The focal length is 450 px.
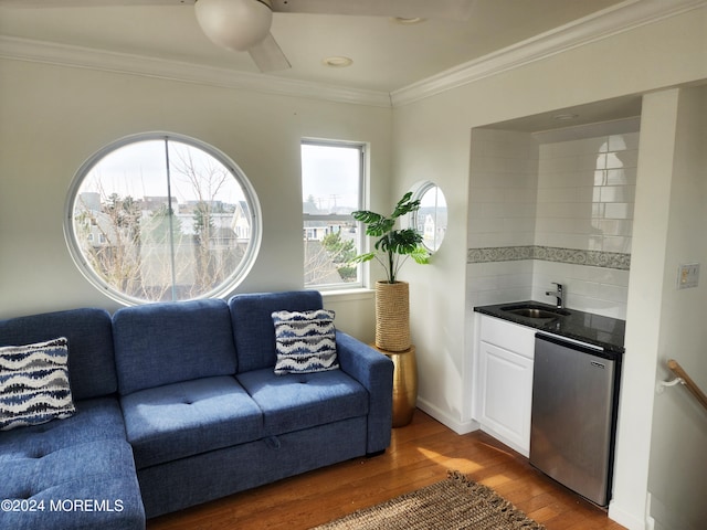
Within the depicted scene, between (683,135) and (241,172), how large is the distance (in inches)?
104

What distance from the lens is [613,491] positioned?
2.34 metres

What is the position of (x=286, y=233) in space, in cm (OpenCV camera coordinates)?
(-51, -24, 345)

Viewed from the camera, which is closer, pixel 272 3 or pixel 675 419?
pixel 272 3

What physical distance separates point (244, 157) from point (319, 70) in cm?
80

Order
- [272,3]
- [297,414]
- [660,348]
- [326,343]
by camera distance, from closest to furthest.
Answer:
[272,3] < [660,348] < [297,414] < [326,343]

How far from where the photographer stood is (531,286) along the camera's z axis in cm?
344

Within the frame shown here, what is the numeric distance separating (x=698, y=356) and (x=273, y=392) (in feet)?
7.52

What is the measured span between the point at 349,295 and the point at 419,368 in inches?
32.1

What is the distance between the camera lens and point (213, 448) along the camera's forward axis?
2.34m

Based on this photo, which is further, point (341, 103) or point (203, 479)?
point (341, 103)

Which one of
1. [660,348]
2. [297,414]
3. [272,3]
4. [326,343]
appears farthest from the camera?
[326,343]

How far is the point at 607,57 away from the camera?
2.22 meters

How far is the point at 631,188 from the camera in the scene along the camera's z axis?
2.78 metres

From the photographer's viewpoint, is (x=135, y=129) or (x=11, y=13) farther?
(x=135, y=129)

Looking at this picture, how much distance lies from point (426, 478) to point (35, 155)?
3.01 metres

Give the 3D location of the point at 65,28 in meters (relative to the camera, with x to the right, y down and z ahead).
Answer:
(-1.51, -1.24, 2.37)

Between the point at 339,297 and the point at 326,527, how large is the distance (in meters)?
1.74

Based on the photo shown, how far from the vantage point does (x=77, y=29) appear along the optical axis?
239cm

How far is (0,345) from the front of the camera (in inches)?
95.4

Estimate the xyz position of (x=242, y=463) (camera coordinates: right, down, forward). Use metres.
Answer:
(-0.60, 1.06, 2.43)

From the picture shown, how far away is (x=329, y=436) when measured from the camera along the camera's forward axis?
106 inches

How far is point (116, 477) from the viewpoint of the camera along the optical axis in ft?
5.90
